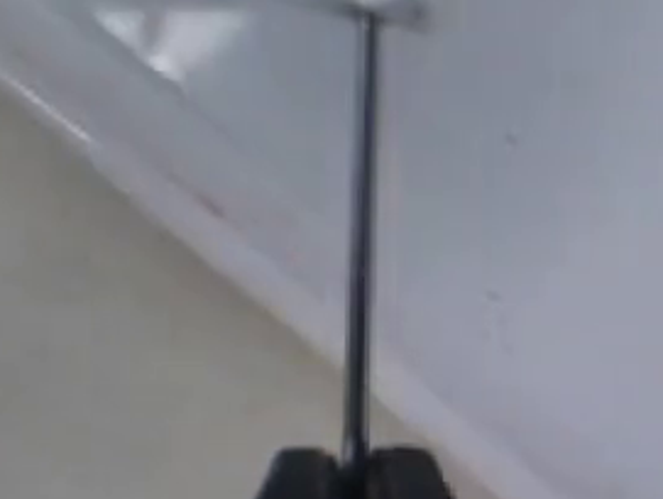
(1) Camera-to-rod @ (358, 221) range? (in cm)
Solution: about 21.3 centimeters
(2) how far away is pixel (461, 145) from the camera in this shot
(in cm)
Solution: about 20.7 centimeters
